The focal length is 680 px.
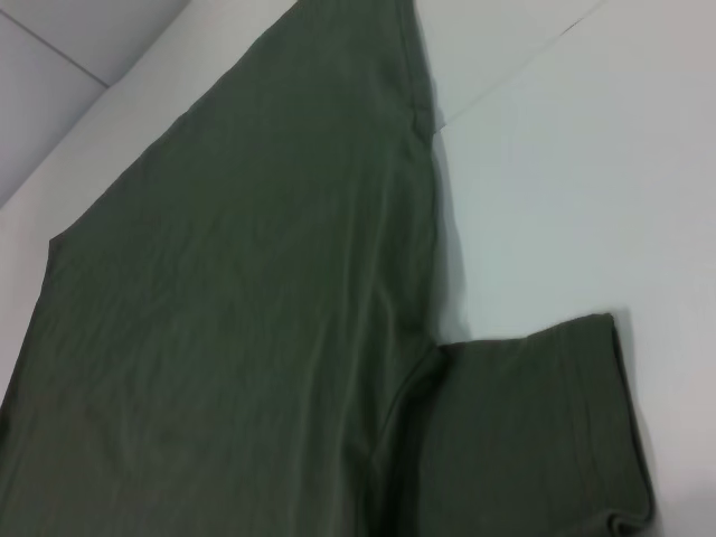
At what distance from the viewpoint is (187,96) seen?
72.5 centimetres

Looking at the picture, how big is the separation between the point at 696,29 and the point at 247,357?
28.5 centimetres

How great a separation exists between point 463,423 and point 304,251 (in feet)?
0.579

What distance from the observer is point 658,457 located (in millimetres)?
220

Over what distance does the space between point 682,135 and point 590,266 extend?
62 mm

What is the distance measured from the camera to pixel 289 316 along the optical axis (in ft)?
1.296

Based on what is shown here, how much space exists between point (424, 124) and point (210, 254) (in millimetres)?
203

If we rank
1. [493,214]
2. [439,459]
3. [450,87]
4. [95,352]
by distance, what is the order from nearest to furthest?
1. [439,459]
2. [493,214]
3. [450,87]
4. [95,352]

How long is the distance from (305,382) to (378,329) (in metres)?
0.055

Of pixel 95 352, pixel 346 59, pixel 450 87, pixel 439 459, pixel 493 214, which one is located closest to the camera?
pixel 439 459

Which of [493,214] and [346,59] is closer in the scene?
[493,214]

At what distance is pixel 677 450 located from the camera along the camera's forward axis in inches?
8.53

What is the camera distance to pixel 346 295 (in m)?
0.362

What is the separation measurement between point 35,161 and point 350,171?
84.7cm

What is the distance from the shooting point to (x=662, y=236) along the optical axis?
0.832 ft

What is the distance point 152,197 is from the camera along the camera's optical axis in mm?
649

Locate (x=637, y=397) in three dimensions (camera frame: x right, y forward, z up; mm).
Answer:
(93, 234, -43)

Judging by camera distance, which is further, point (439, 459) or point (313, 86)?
point (313, 86)

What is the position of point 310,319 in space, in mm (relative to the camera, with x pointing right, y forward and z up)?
(-30, 378, -27)

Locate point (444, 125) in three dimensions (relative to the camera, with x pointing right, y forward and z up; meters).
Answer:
(0.045, 0.377, 0.081)

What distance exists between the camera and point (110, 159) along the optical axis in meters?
0.818

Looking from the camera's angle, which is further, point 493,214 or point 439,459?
point 493,214

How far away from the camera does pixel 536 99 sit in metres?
0.336
